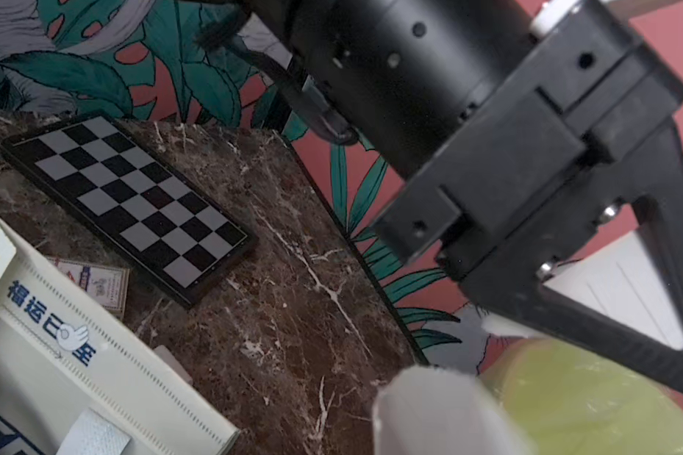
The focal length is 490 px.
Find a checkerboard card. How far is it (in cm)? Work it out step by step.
Location: (147, 210)
Opposite edges: (46, 127), (219, 271)
Size in pixels = √((219 − 46)² + (271 − 127)²) = 225 px
Physical size ≈ 27.6 cm
Distance from the camera = focal length × physical size ÷ size in pixels = 490 × 27.6 ÷ 225 = 60.1 cm
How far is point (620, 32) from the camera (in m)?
0.095
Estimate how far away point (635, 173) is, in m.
0.121
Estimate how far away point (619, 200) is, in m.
0.126
